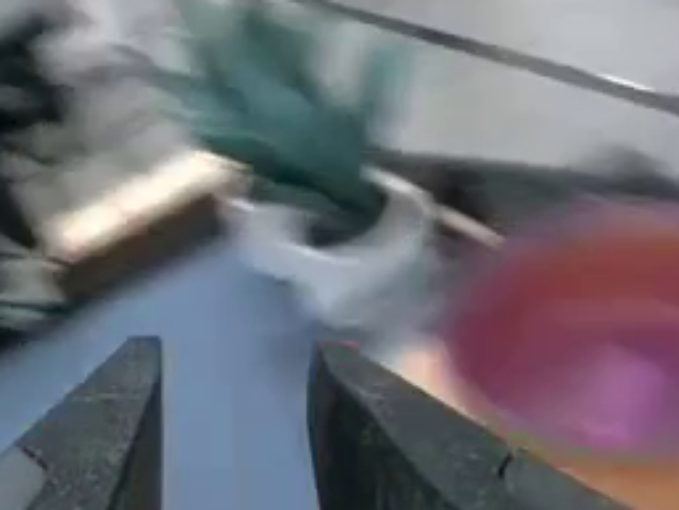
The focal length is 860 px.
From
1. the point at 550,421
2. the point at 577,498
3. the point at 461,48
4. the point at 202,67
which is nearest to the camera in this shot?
the point at 577,498

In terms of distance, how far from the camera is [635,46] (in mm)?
2846

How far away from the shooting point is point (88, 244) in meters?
0.873

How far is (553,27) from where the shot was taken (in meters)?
3.084

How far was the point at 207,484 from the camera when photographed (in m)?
0.588

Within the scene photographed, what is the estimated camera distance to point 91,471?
67 mm

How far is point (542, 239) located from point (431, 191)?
0.391 meters

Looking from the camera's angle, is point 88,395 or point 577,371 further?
point 577,371

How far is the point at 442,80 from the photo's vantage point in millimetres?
2984

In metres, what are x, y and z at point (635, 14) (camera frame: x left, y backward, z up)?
(-0.947, -3.043, 0.796)

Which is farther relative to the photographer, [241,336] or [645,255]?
[241,336]

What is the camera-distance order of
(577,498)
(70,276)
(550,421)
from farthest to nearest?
(70,276), (550,421), (577,498)

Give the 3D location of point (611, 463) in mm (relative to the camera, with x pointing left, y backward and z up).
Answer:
(-81, -289, -64)

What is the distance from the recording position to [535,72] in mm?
2892

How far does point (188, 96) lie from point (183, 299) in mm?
217

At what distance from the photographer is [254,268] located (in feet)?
2.630

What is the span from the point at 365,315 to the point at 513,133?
1997 millimetres

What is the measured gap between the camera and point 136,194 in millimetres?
952

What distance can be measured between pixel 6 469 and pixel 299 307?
26.33 inches

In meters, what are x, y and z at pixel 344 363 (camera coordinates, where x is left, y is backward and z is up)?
(0.000, -0.097, -0.012)

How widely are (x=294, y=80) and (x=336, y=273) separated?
0.479ft

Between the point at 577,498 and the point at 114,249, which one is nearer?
the point at 577,498

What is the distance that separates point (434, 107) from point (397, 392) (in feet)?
9.239
